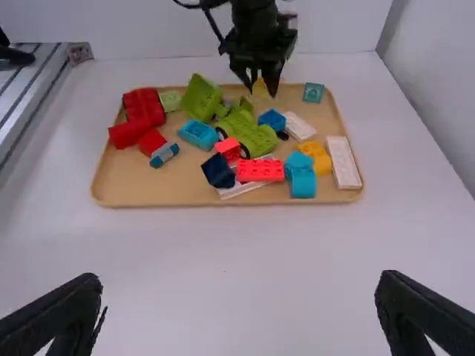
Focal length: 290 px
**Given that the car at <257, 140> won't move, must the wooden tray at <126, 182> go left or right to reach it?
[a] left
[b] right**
[b]

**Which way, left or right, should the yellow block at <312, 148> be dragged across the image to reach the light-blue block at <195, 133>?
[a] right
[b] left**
[b]

